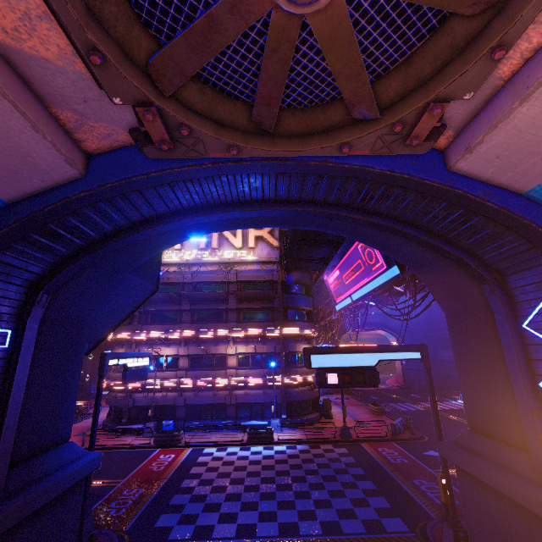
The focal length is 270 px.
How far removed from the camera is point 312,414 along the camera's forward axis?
91.6ft

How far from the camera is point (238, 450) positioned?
69.3 feet

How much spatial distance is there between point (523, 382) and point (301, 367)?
22724 mm

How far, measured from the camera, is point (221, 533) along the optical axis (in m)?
11.4

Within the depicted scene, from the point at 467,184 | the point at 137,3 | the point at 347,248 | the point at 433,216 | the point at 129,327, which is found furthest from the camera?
the point at 129,327

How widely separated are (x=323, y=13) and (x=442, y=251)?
6.83 metres

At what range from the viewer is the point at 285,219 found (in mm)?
10352

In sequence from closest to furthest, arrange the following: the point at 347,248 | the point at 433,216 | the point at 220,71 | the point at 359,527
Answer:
the point at 220,71 < the point at 433,216 < the point at 359,527 < the point at 347,248

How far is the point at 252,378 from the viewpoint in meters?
26.5

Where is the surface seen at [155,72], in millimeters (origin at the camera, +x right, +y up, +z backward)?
(-1633, 2805, -3828)

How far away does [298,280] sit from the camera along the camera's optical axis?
30.8m

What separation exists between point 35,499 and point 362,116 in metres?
11.3

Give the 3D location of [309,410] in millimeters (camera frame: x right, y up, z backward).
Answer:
(4019, -14530, -28266)

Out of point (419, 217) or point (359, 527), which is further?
point (359, 527)

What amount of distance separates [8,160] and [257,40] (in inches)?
190

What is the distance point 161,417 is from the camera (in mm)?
26656

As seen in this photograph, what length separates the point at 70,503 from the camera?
27.1 ft

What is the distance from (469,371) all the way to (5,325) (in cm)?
1347

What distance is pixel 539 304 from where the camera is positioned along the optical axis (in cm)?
654

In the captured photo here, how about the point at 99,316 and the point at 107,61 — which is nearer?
the point at 107,61

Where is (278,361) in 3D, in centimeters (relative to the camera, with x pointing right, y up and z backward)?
(75, -939, -2822)

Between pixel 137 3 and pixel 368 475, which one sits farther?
pixel 368 475

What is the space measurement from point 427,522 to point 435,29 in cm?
1705
